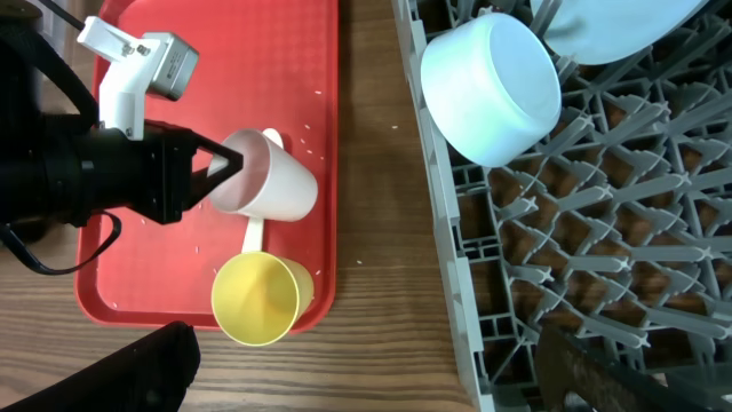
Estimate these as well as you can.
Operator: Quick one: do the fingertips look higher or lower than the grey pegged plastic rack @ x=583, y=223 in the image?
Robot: lower
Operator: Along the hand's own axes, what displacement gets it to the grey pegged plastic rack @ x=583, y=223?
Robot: right by 20.5 cm, down by 8.7 cm and forward by 23.5 cm
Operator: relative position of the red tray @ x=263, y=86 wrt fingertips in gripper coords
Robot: left by 11.3 cm, up by 2.0 cm and forward by 36.1 cm
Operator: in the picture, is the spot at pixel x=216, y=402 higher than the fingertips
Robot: no
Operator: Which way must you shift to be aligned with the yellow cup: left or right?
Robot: left
